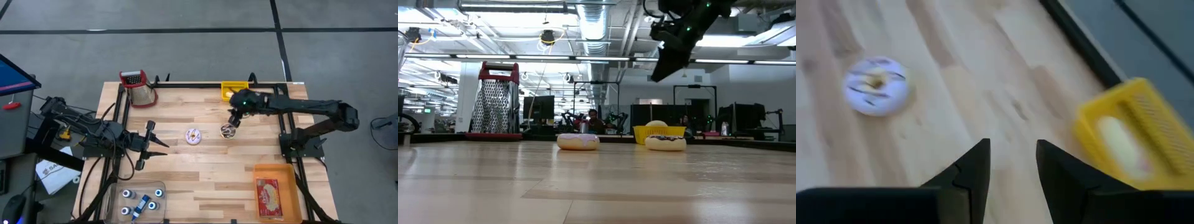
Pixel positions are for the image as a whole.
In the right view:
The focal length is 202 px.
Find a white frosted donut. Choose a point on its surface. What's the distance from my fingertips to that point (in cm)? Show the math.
Where the fingertips would meet: at (1014, 148), depth ≈ 10.9 cm
White frosted donut: at (878, 93), depth ≈ 25.8 cm
Ahead = object depth - fingertip depth = 25.8 - 10.9 = 14.9 cm
Right of the fingertips ≈ -16.2 cm
Down from the fingertips ≈ -4.4 cm
Total distance = √(ahead² + right² + down²) = √(14.9² + (-16.2)² + (-4.4)²) = 22.4 cm
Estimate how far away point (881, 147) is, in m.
0.263
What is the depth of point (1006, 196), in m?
0.256
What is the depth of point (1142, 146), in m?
0.290
